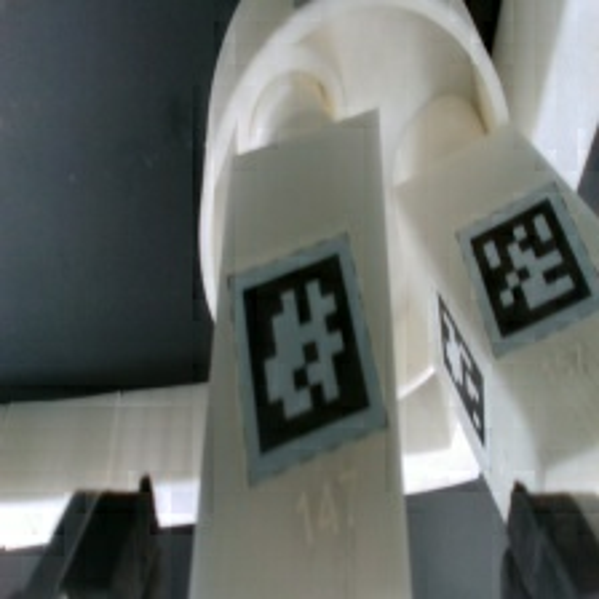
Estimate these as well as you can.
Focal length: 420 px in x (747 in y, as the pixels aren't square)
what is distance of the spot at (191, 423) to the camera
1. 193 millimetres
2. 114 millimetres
1. 193 millimetres
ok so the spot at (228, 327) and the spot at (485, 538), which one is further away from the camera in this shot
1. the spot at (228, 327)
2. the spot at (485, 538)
2. the spot at (485, 538)
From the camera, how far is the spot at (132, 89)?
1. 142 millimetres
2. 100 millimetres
1. 142 millimetres
